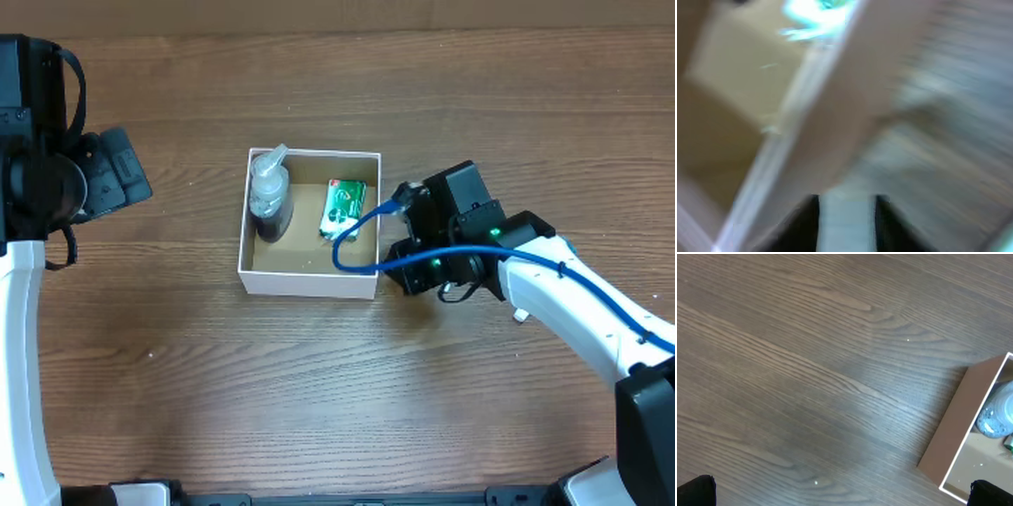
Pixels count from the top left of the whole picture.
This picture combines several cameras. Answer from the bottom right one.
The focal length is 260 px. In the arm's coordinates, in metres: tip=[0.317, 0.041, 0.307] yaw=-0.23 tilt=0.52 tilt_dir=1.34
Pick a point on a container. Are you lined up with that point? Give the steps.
Container: pixel (951, 441)
Spot straight below the gripper: (843, 431)
Gap right in the image ≈ 0.140 m
Gap up in the image ≈ -0.006 m
Image right, in the arm's axes = (cos(yaw), sin(yaw)) = (cos(-0.23), sin(-0.23)) = (0.974, -0.228)
Image up, in the arm's axes = (-sin(yaw), cos(yaw)) = (0.228, 0.974)
Move = gap right × image right + gap up × image up = 0.140 × (0.974, -0.228) + (-0.006) × (0.228, 0.974) = (0.135, -0.038) m
Goal = tip + move = (0.317, 0.041) + (0.135, -0.038) = (0.452, 0.003) m
Distance to move = √(0.135² + (-0.038)²) = 0.140 m
Lined up (within 0.02 m)? 0.140 ≥ 0.02, so no
